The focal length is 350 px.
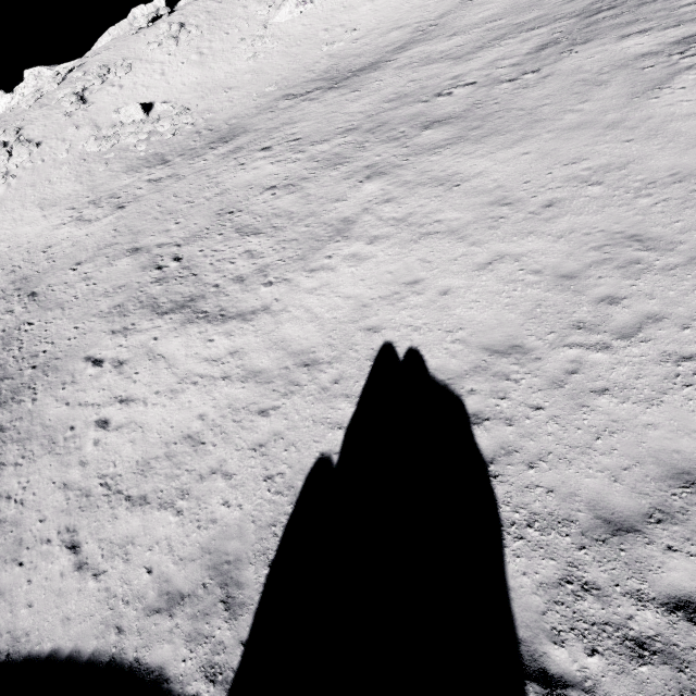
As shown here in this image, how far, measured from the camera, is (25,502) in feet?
35.9

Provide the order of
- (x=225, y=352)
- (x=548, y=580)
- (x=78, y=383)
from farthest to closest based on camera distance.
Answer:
(x=78, y=383) > (x=225, y=352) > (x=548, y=580)

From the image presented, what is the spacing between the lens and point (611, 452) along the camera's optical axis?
6.34 metres

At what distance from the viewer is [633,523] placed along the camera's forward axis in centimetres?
564

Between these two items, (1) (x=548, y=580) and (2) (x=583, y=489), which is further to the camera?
(2) (x=583, y=489)

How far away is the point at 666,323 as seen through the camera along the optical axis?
719cm

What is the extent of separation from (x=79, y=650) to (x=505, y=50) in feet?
93.4

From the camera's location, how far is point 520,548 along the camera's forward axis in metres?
6.06

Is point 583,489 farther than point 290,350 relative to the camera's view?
No

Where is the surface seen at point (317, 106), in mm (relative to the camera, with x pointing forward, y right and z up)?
(24297, -2164, 16894)

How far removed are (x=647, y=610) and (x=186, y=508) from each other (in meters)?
9.56

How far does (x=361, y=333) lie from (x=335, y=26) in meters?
38.3

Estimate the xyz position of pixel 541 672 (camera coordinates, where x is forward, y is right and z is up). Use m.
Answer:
(5.08, 2.82, -4.74)

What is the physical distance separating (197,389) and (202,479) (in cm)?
330

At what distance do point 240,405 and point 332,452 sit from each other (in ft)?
12.0

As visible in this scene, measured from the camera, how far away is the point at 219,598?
24.5ft

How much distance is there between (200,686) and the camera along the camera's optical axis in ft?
21.4

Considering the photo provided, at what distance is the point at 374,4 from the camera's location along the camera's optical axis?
1310 inches

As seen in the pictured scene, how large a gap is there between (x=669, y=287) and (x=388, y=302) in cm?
673

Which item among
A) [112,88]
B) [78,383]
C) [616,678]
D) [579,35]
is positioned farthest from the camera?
[112,88]

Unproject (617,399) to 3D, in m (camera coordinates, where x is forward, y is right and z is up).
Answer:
(6.79, 5.25, -1.01)

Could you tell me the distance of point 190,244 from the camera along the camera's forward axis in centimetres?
1773

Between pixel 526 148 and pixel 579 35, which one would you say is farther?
pixel 579 35
